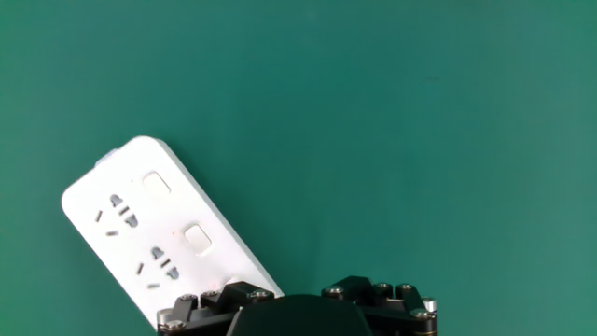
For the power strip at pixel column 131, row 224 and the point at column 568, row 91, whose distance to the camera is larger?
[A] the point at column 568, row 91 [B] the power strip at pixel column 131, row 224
[A]
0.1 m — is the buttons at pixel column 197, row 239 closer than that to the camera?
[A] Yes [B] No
[B]
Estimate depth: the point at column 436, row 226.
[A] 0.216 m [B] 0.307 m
[B]
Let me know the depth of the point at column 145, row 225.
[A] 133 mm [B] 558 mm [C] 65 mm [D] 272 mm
[D]
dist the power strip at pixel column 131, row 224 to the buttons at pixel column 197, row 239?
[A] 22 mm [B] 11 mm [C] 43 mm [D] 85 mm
[C]
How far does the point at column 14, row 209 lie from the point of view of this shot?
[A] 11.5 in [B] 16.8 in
[A]
